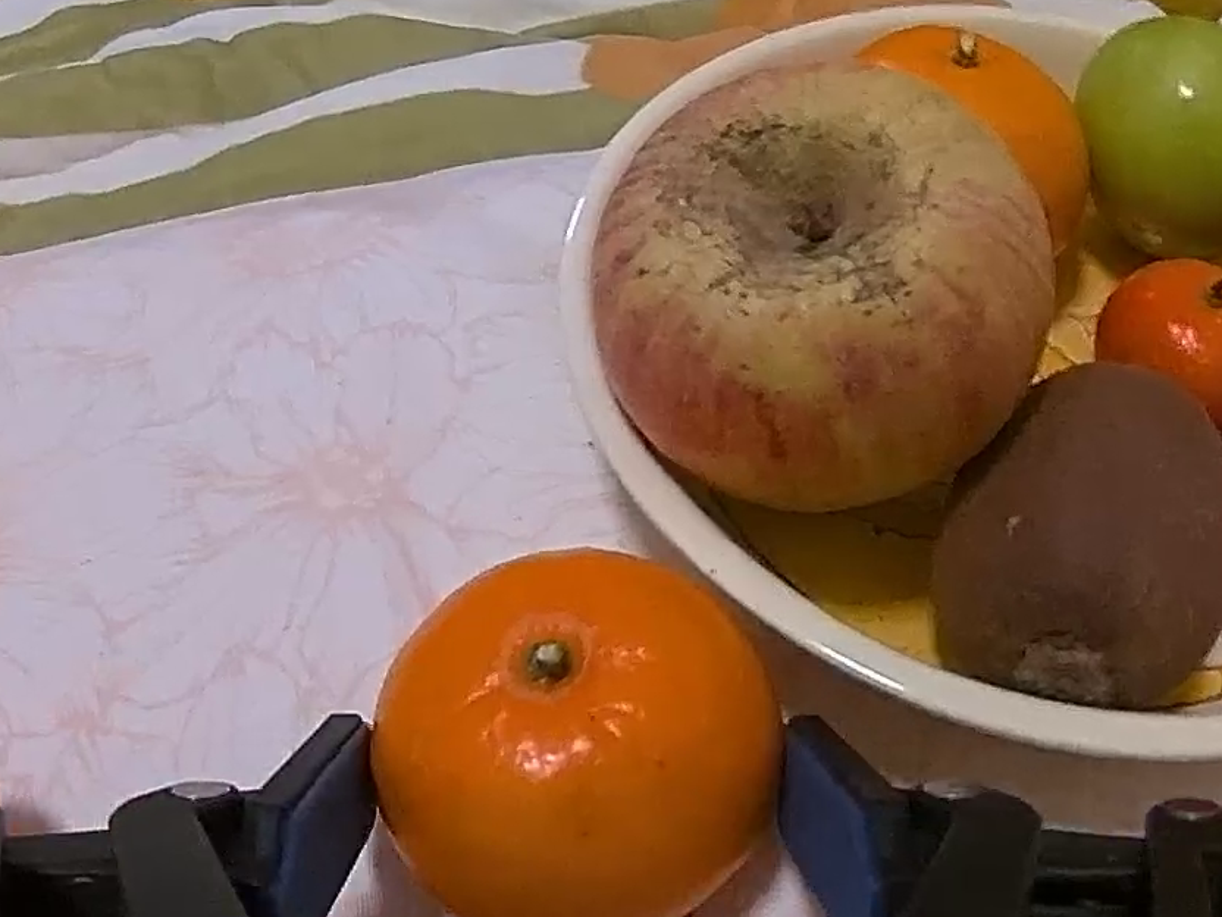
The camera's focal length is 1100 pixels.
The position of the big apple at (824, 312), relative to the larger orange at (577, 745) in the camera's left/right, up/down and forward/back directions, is 3.3 centimeters right, 5.5 centimeters up and 0.6 centimeters forward.
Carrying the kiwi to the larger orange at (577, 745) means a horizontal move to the left in the frame.
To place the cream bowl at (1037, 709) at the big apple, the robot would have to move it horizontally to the left in the image.
